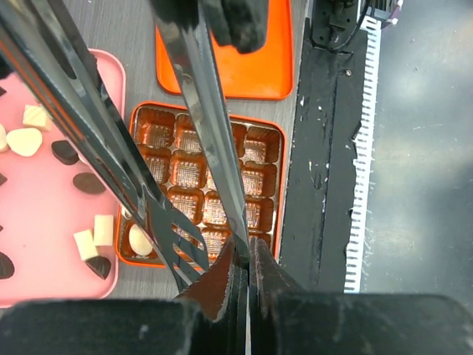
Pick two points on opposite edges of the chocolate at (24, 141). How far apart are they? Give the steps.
Real size ≈ 3.1 cm
Edge pixels: (24, 128), (24, 156)
Size in the image = 156 − 128 = 28 px
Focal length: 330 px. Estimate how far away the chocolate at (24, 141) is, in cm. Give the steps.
Depth = focal length × real size ÷ size in the image = 330 × 3.1 ÷ 28 = 36.5 cm
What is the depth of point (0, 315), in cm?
36.5
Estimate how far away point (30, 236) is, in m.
0.376
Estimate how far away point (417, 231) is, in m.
0.509
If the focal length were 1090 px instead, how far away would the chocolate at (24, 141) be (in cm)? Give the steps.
Depth = focal length × real size ÷ size in the image = 1090 × 3.1 ÷ 28 = 120.7 cm
